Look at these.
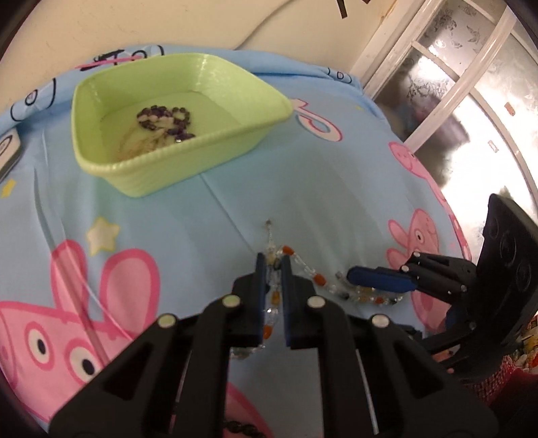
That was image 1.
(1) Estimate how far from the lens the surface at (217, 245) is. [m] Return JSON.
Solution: {"result_m": 0.136}
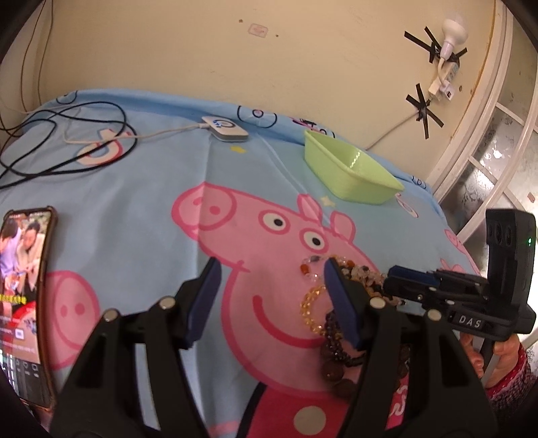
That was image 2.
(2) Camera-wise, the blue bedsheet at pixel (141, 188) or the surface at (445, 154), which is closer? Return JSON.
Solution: {"result": "blue bedsheet at pixel (141, 188)"}
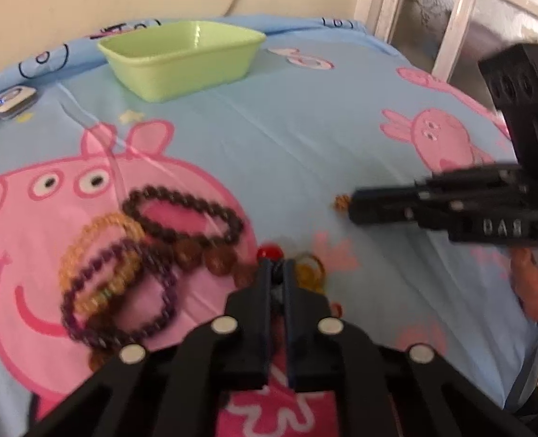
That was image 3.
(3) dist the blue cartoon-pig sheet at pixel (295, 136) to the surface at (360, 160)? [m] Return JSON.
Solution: {"result_m": 0.060}
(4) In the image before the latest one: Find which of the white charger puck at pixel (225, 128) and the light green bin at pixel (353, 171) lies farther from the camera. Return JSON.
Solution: {"result": "white charger puck"}
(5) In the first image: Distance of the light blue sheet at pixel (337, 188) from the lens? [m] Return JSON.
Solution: {"result_m": 0.209}
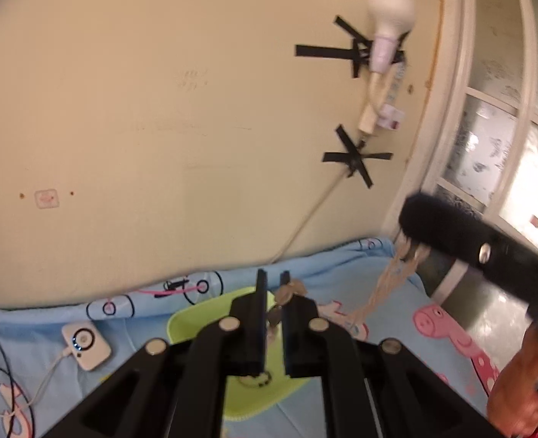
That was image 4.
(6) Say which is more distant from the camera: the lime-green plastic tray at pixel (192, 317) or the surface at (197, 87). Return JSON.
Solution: {"result": "lime-green plastic tray at pixel (192, 317)"}
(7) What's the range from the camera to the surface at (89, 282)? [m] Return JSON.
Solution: {"result_m": 0.269}
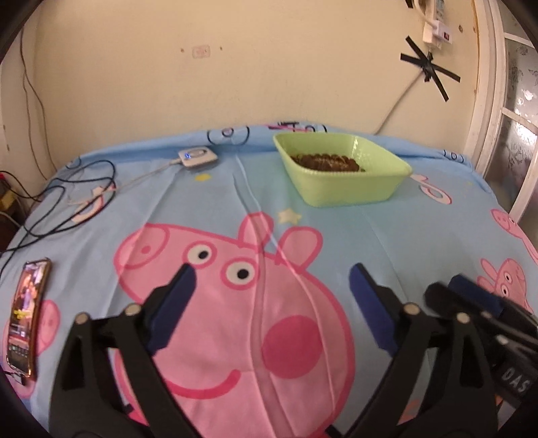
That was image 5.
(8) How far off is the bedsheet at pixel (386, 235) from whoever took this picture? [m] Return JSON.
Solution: {"result_m": 0.208}
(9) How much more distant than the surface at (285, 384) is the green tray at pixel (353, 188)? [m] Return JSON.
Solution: {"result_m": 0.126}
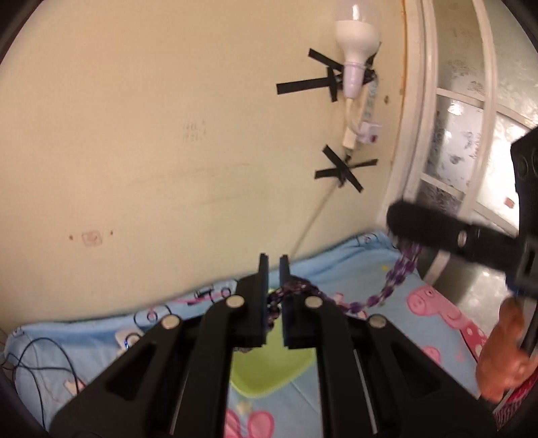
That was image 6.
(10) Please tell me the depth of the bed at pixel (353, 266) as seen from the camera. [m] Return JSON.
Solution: {"result_m": 0.514}
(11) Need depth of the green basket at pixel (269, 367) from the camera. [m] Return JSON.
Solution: {"result_m": 0.280}
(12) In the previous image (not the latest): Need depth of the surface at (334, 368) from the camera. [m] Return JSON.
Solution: {"result_m": 0.107}
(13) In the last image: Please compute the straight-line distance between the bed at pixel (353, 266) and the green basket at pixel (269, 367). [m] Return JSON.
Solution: {"result_m": 0.343}
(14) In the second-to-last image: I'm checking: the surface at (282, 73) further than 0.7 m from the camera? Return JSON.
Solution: {"result": false}
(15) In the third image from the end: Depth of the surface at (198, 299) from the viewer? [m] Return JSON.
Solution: {"result_m": 0.345}
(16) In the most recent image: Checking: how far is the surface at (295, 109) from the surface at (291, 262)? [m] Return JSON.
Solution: {"result_m": 0.340}
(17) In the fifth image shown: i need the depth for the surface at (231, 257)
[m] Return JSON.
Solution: {"result_m": 0.185}
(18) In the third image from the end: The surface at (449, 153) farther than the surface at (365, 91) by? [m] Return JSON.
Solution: {"result_m": 0.135}
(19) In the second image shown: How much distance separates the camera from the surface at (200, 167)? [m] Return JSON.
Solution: {"result_m": 0.237}
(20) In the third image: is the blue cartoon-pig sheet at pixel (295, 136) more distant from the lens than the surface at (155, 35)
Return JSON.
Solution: {"result": false}
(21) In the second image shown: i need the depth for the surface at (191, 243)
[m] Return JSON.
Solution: {"result_m": 0.157}
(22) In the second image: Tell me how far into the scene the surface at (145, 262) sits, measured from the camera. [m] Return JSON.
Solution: {"result_m": 0.127}
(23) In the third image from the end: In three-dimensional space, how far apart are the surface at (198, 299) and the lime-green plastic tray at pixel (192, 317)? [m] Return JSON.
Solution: {"result_m": 0.043}
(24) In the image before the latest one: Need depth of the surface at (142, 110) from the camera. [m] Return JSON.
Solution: {"result_m": 0.339}
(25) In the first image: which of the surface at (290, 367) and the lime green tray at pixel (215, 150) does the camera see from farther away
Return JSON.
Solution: {"result": "lime green tray at pixel (215, 150)"}
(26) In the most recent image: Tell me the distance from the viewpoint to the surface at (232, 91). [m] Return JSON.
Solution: {"result_m": 0.251}
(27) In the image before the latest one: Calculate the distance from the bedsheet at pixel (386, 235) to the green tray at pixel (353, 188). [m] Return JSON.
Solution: {"result_m": 0.067}
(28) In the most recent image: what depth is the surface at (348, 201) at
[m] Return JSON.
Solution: {"result_m": 0.509}
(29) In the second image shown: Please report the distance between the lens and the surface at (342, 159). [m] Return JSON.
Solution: {"result_m": 0.430}
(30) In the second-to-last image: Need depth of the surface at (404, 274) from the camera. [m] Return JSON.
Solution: {"result_m": 0.165}
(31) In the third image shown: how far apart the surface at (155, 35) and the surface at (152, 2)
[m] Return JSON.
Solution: {"result_m": 0.090}
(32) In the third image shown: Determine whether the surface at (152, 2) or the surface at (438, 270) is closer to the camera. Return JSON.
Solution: {"result": "surface at (438, 270)"}
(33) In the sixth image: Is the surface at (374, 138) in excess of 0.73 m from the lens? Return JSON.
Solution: {"result": false}
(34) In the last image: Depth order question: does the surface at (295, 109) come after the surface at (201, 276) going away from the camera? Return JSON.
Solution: {"result": false}
